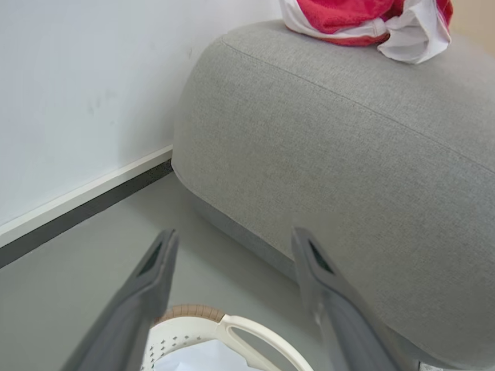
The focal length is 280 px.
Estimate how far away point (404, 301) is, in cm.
34.0
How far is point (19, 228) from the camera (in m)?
0.403
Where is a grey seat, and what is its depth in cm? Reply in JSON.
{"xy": [419, 159], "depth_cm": 27.7}
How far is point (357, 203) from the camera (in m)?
0.315
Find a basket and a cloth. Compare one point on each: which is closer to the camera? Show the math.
Basket: at (193, 323), depth ≈ 28.9 cm
Cloth: at (399, 22), depth ≈ 33.2 cm
Compare the depths: 28.9 < 33.2
Closer to the camera: basket
